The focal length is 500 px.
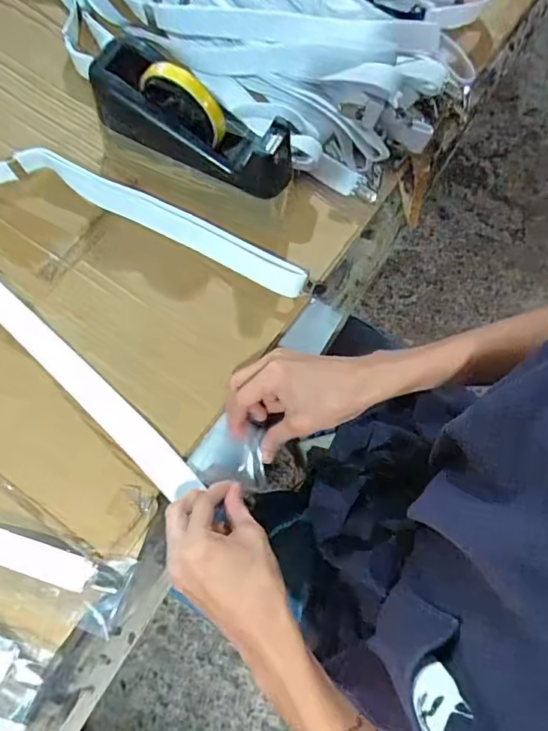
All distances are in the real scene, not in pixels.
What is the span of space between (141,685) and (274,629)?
3.003 feet

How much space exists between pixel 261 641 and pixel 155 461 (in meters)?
0.171

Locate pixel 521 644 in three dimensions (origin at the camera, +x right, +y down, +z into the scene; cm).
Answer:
(9.7, 11.0, 19.6)

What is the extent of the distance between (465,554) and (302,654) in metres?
0.145

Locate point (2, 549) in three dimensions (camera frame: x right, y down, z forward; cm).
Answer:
(-22.5, 15.2, 41.4)

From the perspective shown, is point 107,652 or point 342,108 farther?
point 342,108

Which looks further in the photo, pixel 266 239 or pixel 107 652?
pixel 266 239

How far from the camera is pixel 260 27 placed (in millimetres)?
528

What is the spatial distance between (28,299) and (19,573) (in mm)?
247

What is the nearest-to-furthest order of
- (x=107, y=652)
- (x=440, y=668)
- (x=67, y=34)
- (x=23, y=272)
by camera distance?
(x=440, y=668) → (x=107, y=652) → (x=23, y=272) → (x=67, y=34)

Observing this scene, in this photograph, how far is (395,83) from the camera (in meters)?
0.525

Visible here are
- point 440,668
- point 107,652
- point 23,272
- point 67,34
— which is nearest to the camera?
point 440,668

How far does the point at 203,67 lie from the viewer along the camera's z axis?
550mm

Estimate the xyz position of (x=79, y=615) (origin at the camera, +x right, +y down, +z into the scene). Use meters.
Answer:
(-0.158, 0.202, 0.404)

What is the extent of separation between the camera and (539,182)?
1.565m

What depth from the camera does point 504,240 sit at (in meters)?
1.475

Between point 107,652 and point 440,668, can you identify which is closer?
point 440,668

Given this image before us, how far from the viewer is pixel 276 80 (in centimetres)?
53.3

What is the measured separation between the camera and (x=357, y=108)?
499 millimetres

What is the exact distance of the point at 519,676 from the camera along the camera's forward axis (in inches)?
7.49

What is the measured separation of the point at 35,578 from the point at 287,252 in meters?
0.380

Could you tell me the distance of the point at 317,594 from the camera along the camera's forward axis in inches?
19.00

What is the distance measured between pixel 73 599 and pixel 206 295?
0.289 meters
